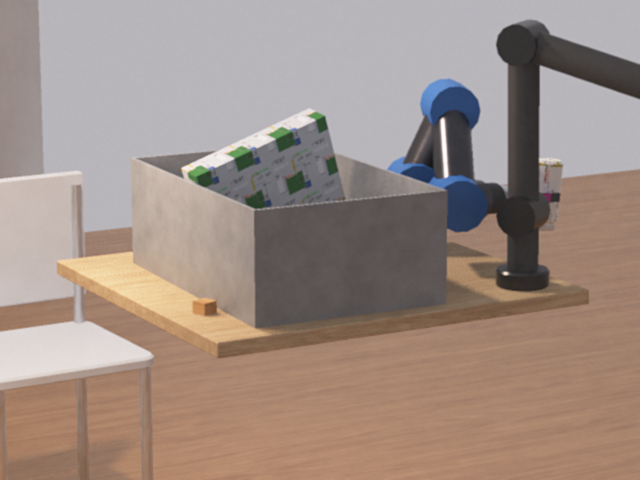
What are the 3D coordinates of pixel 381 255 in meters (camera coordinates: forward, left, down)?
(4.079, -0.114, 0.029)

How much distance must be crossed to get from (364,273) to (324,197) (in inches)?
13.63

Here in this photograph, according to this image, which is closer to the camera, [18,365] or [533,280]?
[533,280]

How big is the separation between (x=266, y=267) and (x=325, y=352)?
10.176ft

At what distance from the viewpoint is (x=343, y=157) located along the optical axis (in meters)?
4.479

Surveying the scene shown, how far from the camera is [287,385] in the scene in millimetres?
6689

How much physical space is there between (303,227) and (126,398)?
2.671 meters

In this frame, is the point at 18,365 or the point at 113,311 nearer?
the point at 18,365

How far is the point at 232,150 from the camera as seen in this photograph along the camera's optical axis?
4269 mm

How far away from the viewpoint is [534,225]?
13.870ft

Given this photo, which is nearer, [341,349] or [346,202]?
[346,202]

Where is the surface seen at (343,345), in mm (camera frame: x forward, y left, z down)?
(7143, -77, 344)

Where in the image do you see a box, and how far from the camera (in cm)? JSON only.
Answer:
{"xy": [275, 166], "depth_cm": 429.0}

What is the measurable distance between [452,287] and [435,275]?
16.2cm

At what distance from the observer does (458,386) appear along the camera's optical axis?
6671 millimetres

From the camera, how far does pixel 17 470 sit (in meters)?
5.900

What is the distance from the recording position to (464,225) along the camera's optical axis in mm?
4394

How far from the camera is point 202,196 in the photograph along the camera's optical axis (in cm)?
414.9
